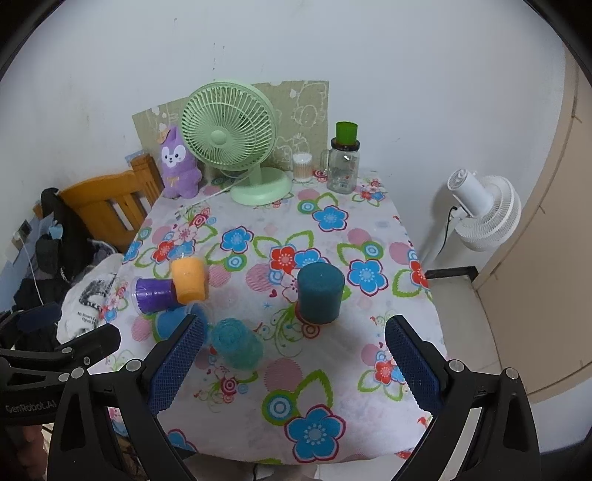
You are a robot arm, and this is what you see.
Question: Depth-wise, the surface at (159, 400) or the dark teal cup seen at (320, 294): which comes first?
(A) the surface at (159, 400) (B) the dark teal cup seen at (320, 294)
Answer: A

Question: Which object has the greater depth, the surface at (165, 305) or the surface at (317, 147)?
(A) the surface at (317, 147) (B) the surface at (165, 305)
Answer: A

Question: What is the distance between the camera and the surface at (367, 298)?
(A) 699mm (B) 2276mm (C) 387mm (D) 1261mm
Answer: C

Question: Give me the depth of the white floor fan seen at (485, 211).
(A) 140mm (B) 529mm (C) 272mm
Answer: B

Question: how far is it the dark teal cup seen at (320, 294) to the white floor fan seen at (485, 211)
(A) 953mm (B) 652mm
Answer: B

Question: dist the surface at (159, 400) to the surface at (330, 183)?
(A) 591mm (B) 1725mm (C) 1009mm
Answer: A

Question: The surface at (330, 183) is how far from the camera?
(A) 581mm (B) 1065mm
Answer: A

